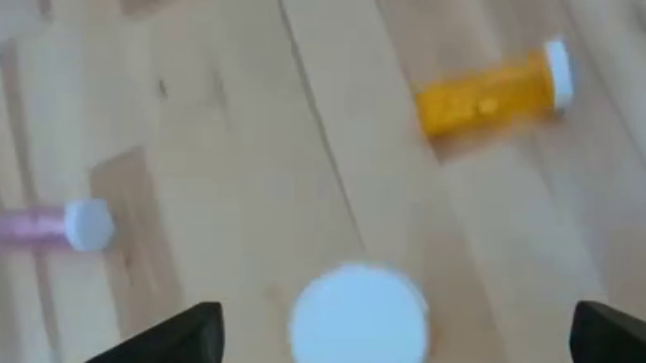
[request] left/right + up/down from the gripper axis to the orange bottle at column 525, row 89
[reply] 2.4 inches to the right, 1.4 inches up
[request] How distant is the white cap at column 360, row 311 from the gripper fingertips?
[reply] 2.3 inches
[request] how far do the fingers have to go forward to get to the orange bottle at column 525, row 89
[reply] 5.0 inches
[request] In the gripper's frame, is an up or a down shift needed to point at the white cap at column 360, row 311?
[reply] down
